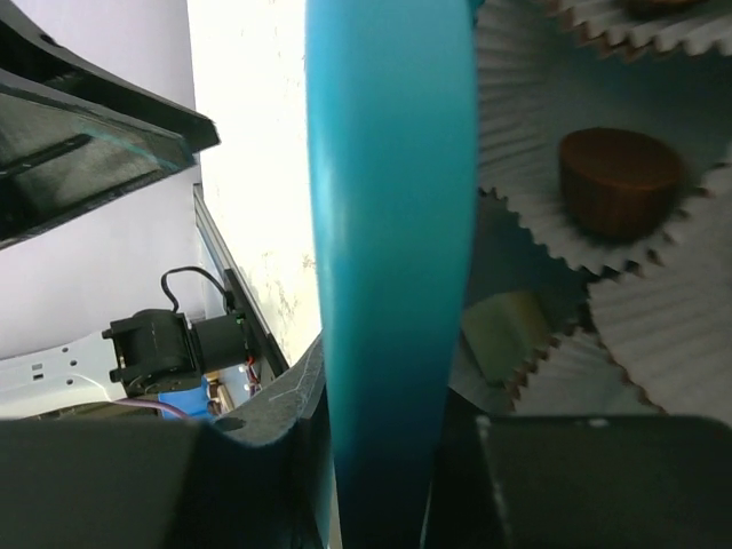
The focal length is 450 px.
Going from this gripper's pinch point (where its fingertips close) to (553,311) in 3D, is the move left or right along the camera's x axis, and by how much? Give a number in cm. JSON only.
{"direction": "right", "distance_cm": 6.0}

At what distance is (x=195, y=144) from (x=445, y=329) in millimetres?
182

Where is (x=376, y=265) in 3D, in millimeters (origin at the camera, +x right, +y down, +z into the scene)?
(1, -1, 49)

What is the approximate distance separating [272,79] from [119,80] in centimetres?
15.6

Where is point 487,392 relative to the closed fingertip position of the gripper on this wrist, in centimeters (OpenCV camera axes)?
(4.6, 2.1, 0.9)

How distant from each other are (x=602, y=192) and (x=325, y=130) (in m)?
0.08

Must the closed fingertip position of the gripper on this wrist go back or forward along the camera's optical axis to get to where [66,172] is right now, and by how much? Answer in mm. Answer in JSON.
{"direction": "forward", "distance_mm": 23}

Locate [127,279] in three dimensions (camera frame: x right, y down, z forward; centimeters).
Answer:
(-41.4, 0.7, 77.9)

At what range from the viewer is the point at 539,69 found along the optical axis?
0.12m

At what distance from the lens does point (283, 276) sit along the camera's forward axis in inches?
16.08

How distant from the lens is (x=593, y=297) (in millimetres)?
106

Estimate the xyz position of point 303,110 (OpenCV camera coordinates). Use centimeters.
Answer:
(-4.0, -10.9, 29.6)

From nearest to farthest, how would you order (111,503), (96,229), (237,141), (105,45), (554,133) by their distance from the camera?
(111,503) → (554,133) → (237,141) → (105,45) → (96,229)

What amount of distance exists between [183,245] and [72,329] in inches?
9.71

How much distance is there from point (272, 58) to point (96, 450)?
0.34m

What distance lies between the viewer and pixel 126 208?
706 millimetres

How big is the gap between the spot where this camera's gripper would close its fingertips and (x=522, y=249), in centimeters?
5.9

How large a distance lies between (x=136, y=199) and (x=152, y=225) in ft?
0.18

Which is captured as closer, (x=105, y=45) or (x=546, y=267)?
(x=546, y=267)

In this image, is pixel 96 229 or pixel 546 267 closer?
pixel 546 267

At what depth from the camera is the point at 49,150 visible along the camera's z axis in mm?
167

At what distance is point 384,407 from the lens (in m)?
0.06

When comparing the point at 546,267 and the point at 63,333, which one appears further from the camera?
the point at 63,333

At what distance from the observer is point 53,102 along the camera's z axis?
0.16 m

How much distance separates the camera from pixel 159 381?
0.46 m

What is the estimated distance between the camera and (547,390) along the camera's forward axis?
12.7 centimetres

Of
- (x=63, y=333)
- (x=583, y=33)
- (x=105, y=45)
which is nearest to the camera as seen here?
(x=583, y=33)
